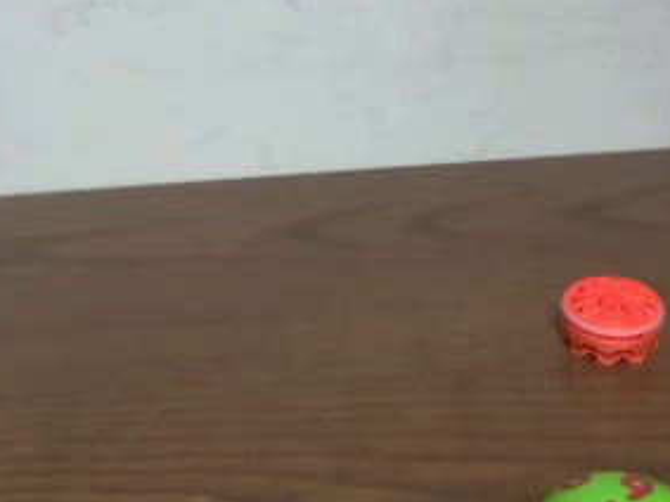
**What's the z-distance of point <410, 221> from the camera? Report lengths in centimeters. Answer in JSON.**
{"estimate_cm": 52.9}

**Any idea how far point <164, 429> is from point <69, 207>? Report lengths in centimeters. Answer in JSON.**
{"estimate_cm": 28.4}

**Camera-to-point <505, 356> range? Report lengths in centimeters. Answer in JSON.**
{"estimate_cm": 39.0}

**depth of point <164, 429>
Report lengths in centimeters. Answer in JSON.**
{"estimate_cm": 36.8}

